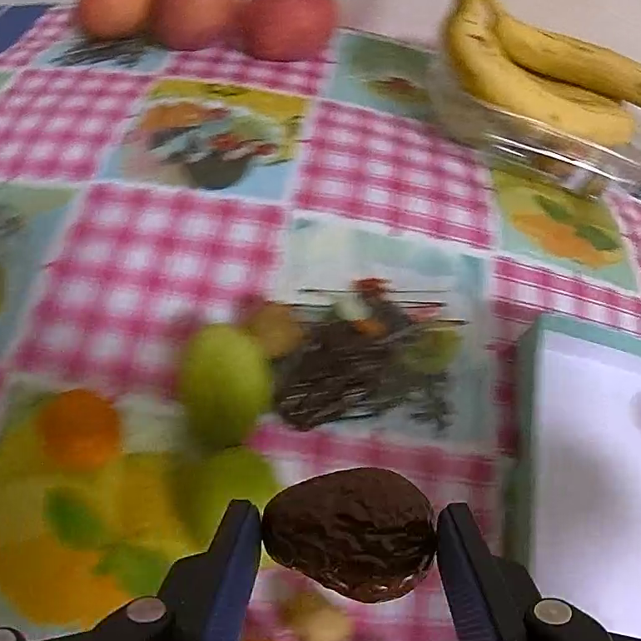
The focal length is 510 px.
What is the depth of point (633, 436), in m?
0.252
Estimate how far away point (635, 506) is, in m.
0.235
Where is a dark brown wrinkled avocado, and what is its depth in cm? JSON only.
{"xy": [351, 546], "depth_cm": 10.5}
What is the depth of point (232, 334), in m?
0.200
